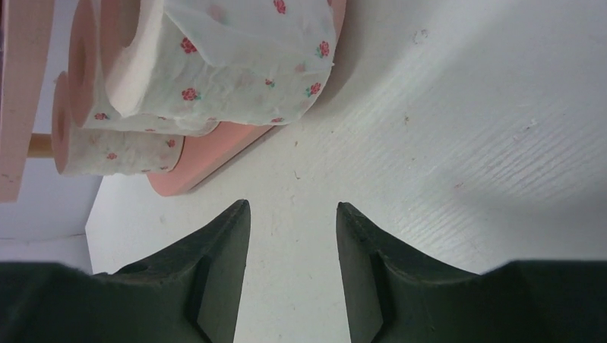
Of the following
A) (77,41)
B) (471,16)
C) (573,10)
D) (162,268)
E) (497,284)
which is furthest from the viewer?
(77,41)

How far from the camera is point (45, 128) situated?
0.594 metres

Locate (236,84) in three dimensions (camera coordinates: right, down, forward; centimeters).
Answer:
(-3.8, -4.9, 18.4)

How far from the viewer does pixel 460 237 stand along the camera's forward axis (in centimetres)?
19.2

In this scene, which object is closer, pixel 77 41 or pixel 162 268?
pixel 162 268

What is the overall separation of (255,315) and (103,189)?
0.615 meters

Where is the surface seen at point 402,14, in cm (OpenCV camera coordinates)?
(6.5, -10.4, 21.7)

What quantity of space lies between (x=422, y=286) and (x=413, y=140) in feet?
0.581

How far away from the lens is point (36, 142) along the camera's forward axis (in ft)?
1.247

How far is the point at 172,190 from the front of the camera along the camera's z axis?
413 mm

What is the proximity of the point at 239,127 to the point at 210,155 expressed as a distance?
0.059m

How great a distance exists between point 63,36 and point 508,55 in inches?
22.86

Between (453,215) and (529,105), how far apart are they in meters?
0.071

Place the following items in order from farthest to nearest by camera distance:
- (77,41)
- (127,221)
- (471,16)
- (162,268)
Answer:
(127,221), (77,41), (471,16), (162,268)

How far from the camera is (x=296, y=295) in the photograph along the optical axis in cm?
29.2

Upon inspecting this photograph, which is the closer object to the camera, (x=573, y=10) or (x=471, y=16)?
(x=573, y=10)

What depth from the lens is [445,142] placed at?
7.77 inches

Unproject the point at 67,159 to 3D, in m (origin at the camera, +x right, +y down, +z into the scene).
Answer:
(-0.231, -0.012, 0.317)

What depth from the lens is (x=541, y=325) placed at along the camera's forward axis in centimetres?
3.1

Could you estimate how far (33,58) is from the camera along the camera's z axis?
15.1 centimetres

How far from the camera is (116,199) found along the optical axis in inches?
27.05

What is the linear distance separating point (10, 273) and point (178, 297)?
1.14 inches

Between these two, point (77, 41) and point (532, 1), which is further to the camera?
point (77, 41)
